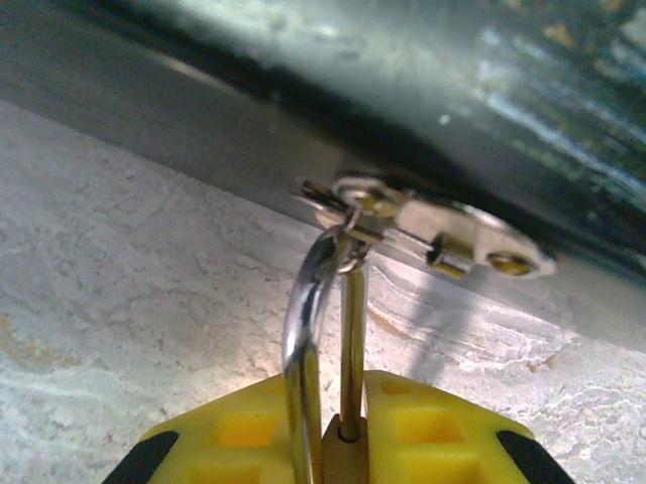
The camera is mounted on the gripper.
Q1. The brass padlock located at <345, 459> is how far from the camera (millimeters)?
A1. 78 millimeters

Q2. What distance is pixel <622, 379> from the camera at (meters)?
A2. 0.15 meters

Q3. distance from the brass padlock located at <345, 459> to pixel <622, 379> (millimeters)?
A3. 126 millimeters

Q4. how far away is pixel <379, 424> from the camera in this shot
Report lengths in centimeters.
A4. 7 centimeters

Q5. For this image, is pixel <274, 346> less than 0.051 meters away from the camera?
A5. no

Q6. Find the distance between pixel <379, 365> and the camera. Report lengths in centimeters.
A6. 12 centimeters

